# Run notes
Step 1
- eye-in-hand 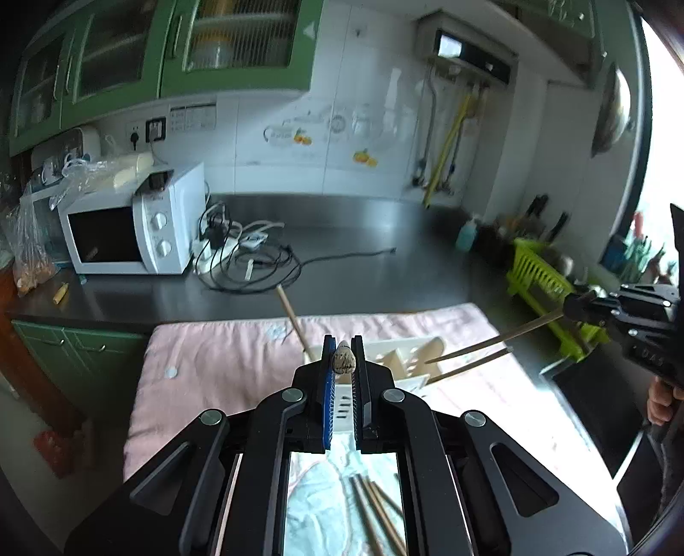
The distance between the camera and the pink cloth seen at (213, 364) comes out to 412 millimeters.
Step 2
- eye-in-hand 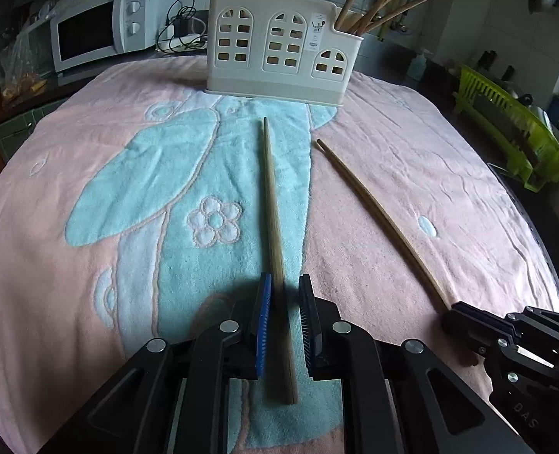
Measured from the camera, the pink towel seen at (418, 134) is 293 millimeters away.
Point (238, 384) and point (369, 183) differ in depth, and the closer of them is point (238, 384).
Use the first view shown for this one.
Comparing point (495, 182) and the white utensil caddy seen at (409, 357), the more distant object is point (495, 182).
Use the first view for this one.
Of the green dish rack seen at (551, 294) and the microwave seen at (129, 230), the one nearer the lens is the microwave.
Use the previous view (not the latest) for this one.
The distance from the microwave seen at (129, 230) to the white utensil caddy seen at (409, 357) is 702 millimeters.
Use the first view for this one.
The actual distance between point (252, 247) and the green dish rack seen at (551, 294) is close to 933 millimeters.
